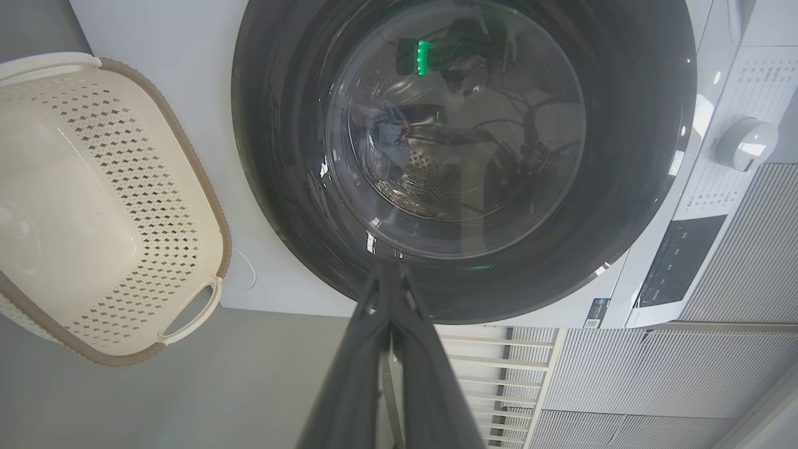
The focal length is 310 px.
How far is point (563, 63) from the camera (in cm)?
28.9
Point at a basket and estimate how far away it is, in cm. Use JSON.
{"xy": [115, 234], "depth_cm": 41.3}
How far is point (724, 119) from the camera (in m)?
0.293
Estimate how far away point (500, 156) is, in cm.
35.9
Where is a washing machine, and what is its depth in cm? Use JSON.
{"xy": [505, 142], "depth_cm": 35.0}
